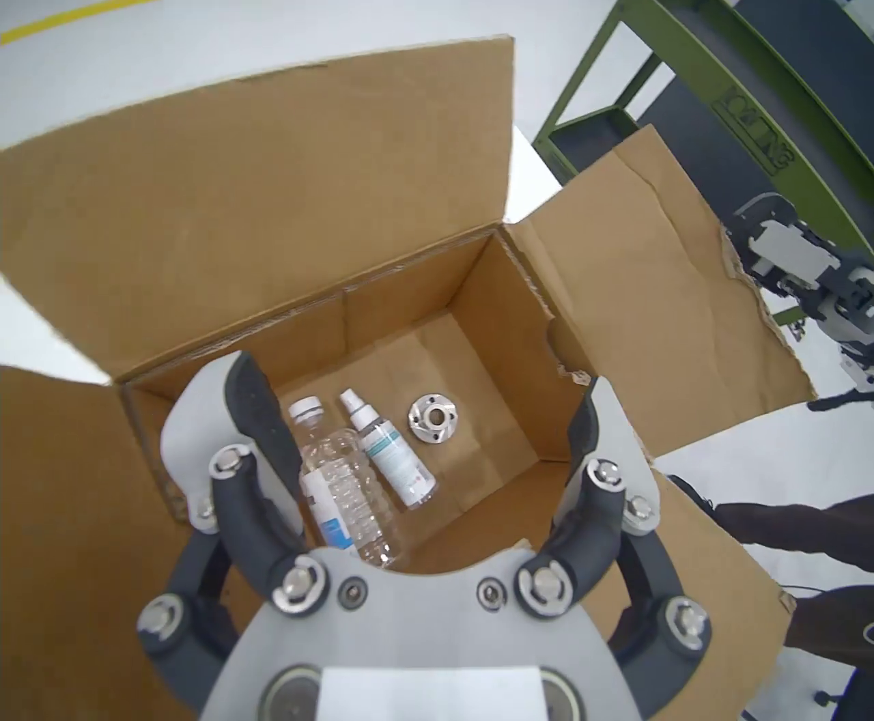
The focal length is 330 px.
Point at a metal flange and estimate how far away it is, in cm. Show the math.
Position in the image: (432, 419)
Edges: (415, 400), (451, 436)
Size in pixels = √((451 − 415)² + (436 − 400)²) = 51 px
True size ≈ 5.7 cm
Depth = focal length × true size ÷ size in pixels = 330 × 5.7 ÷ 51 = 36.9 cm
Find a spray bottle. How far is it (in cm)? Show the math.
Position in the image: (393, 450)
Edges: (344, 391), (426, 500)
Size in pixels = √((426 − 344)² + (500 − 391)²) = 136 px
True size ≈ 13.9 cm
Depth = focal length × true size ÷ size in pixels = 330 × 13.9 ÷ 136 = 33.7 cm
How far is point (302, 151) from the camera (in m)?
0.168
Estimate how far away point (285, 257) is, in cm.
20.1
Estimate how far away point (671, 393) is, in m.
0.231
